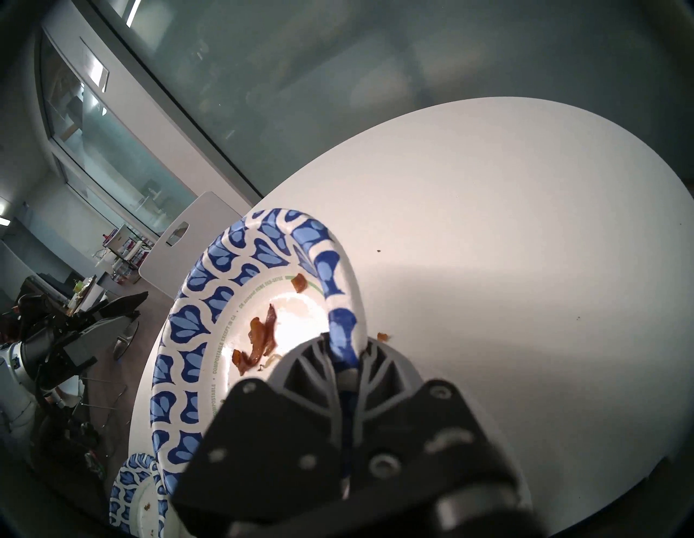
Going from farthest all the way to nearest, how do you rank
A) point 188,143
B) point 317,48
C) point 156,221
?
1. point 156,221
2. point 188,143
3. point 317,48

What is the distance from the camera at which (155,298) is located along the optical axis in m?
3.192

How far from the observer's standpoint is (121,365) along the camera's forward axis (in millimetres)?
2636

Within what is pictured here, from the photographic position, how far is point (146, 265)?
0.931 meters

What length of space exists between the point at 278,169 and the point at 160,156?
78.4 cm

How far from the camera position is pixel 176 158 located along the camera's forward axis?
4.122 feet

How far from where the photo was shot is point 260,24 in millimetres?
601

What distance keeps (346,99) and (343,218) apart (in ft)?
1.547

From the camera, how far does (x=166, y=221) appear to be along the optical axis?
299.6 cm

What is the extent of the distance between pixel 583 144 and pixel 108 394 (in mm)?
3935

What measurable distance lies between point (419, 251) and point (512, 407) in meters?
0.181

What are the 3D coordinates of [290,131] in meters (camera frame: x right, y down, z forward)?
(-0.187, -0.459, 0.898)

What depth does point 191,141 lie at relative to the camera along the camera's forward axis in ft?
3.494

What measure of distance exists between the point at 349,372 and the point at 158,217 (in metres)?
3.728

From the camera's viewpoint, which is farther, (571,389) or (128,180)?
(128,180)

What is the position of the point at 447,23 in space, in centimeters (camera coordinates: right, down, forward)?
(20.8, -47.8, 44.0)

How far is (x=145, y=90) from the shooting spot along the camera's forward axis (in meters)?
0.890

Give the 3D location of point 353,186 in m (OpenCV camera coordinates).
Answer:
(0.019, -0.142, 0.485)

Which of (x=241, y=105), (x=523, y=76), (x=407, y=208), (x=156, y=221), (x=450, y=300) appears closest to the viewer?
(x=450, y=300)

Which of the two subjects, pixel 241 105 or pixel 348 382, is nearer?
pixel 348 382

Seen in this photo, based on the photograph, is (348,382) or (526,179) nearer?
(348,382)

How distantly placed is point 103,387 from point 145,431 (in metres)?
3.558

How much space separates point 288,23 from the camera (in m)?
0.576
